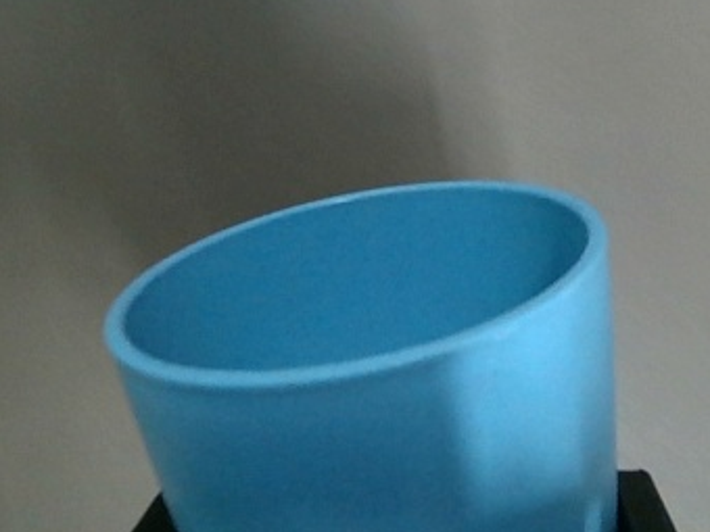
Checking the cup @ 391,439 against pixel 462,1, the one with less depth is the cup @ 391,439.
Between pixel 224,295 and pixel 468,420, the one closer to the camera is pixel 468,420.
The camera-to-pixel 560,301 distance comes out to 4.5 inches.
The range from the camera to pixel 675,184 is 8.6 inches.
